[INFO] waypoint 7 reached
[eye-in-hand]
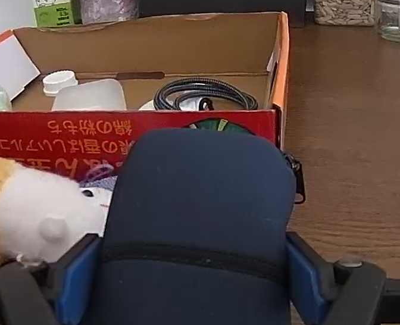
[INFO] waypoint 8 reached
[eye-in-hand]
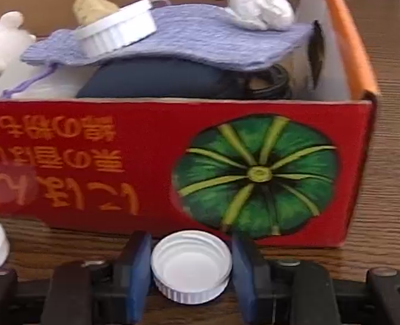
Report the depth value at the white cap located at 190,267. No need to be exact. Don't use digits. Thirteen centimetres.
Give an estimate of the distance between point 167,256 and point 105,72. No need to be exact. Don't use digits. Ten centimetres.
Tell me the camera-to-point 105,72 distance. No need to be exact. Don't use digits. Nineteen centimetres.
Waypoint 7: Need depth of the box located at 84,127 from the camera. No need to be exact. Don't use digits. Twenty-eight centimetres.
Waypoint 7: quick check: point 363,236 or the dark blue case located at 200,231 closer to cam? The dark blue case located at 200,231.
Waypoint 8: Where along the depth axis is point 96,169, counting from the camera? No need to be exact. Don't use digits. Sixteen centimetres.
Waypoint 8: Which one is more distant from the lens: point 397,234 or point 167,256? Point 397,234.
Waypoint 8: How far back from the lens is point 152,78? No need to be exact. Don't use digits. Eighteen centimetres.
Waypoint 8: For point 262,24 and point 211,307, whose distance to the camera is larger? Point 262,24.
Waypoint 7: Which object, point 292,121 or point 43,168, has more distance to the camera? Point 292,121.
